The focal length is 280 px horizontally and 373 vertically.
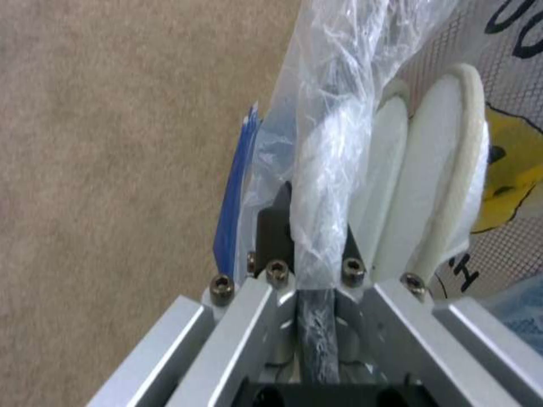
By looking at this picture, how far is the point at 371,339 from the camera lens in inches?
3.58

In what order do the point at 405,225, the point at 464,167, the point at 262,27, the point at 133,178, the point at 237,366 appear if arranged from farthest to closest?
the point at 262,27, the point at 133,178, the point at 405,225, the point at 464,167, the point at 237,366

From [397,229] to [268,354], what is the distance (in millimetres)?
106

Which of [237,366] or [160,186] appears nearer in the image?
[237,366]

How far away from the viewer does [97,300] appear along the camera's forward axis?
0.342 meters

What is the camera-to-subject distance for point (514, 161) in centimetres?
18.3

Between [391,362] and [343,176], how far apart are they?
50mm

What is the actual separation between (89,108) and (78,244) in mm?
155

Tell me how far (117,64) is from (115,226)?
20.3 centimetres

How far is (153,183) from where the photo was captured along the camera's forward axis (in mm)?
398

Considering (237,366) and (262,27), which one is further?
(262,27)

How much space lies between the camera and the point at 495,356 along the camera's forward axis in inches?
2.72

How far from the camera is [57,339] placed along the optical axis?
1.053 feet

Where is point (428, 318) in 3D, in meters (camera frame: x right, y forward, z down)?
(0.043, 0.076, 0.023)

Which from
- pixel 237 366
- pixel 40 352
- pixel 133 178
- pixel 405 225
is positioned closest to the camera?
pixel 237 366

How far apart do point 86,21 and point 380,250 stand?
1.709 ft

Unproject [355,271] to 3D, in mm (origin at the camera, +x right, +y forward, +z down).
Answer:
(30, 101, 18)

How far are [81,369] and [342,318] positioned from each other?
0.349m

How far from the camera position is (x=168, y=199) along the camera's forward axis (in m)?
0.397

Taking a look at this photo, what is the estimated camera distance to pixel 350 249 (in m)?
0.112

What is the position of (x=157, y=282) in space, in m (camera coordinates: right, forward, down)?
(-0.151, 0.364, 0.075)

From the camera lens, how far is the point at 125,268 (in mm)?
359

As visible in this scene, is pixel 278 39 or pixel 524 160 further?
pixel 278 39
